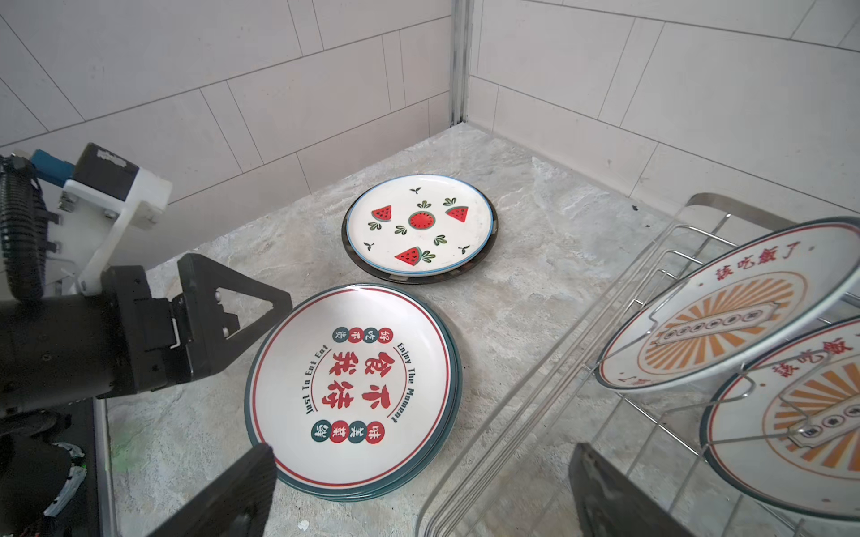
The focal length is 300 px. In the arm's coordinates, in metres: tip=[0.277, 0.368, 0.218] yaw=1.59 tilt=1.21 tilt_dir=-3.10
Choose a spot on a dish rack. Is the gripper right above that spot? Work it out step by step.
Dish rack: at (503, 489)
Going straight down, the gripper lands at: (428, 536)
Gap right in the picture ≈ 0.065 m
Gap up in the picture ≈ 0.029 m
Picture right, in the arm's axes = (cos(yaw), sin(yaw)) = (cos(1.59), sin(1.59)) = (-0.019, 1.000)
Picture up, in the arm's axes = (-sin(yaw), cos(yaw)) = (-1.000, -0.019)
Move = gap right × picture right + gap up × picture up = 0.065 × (-0.019, 1.000) + 0.029 × (-1.000, -0.019) = (-0.030, 0.064) m
Goal = tip + move = (0.277, 0.368) + (-0.030, 0.064) = (0.247, 0.432) m
Length of the move = √((-0.030)² + 0.064²) = 0.071 m
Lined up (within 0.02 m)? 0.071 ≥ 0.02, so no
